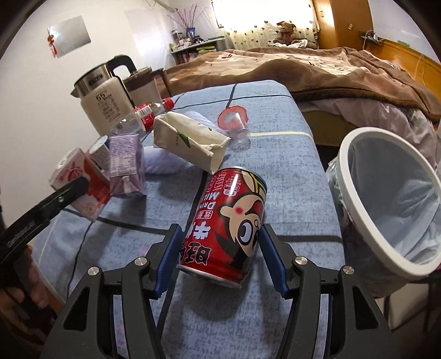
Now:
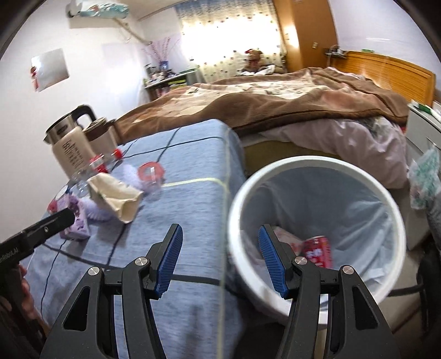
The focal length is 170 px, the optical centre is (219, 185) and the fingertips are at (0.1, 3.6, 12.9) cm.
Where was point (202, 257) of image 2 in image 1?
[326, 213]
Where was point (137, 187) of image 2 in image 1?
[221, 132]
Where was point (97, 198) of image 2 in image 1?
[171, 142]
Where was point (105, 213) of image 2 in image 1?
[172, 164]
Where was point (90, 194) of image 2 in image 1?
[155, 138]
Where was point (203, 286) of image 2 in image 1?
[334, 246]
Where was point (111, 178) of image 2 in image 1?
[187, 118]
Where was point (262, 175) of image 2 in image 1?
[353, 137]
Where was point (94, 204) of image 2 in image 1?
[160, 151]
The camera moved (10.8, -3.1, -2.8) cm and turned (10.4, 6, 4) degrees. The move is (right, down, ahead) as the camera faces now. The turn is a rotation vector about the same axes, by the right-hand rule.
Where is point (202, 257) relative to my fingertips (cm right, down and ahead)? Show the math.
Match in image 1: (326, 213)
Lens distortion: too large to triangulate
Depth by eye ≈ 16.9 cm
Right of the camera ≈ -1.8 cm
Down from the camera ≈ 7.6 cm
Offset = (right, down, depth) - fingertips = (-1.8, 7.6, 16.9) - (0.1, 3.6, 12.9) = (-1.9, 4.0, 4.0) cm
Between the fingers? no
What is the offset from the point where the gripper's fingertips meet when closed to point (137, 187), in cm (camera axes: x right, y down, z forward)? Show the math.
Match in image 1: (221, 132)
Lens distortion: too large to triangulate
Depth by eye ≈ 25.7 cm
Right of the camera ≈ -13.5 cm
Down from the camera ≈ 0.2 cm
Offset = (right, down, depth) - fingertips = (-13.5, 0.2, 25.7) - (0.1, 3.6, 12.9) = (-13.6, -3.4, 12.8) cm
Between the fingers? no
